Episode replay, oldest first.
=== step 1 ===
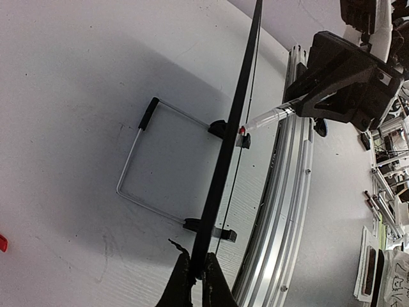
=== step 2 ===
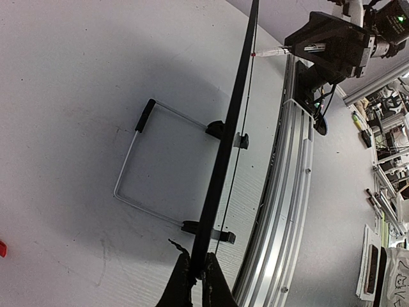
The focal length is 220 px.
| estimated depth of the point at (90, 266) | 20.4 cm. |
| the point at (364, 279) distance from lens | 41.7 cm. |
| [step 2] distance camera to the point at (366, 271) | 43.1 cm. |
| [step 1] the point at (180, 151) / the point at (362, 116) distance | 23.8 cm. |
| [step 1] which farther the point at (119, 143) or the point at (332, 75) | The point at (119, 143). |
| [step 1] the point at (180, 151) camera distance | 31.3 cm. |
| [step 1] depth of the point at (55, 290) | 17.3 cm. |
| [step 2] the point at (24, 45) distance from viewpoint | 24.5 cm. |
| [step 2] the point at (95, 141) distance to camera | 26.0 cm. |
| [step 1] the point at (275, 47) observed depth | 59.8 cm. |
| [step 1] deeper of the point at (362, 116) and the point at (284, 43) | The point at (284, 43). |
